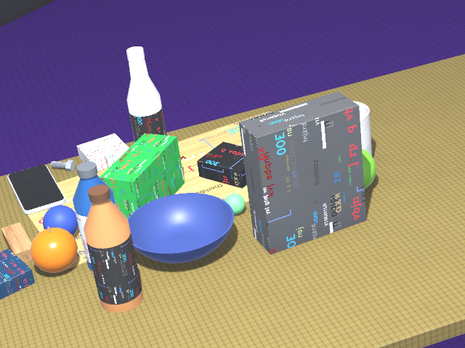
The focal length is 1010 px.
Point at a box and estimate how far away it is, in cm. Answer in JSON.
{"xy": [304, 171], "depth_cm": 153.1}
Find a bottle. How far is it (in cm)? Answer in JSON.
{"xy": [143, 98], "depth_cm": 177.8}
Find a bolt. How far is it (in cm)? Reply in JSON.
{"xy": [65, 165], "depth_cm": 188.4}
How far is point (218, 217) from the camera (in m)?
1.64
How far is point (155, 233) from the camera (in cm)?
164.4
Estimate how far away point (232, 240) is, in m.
1.62
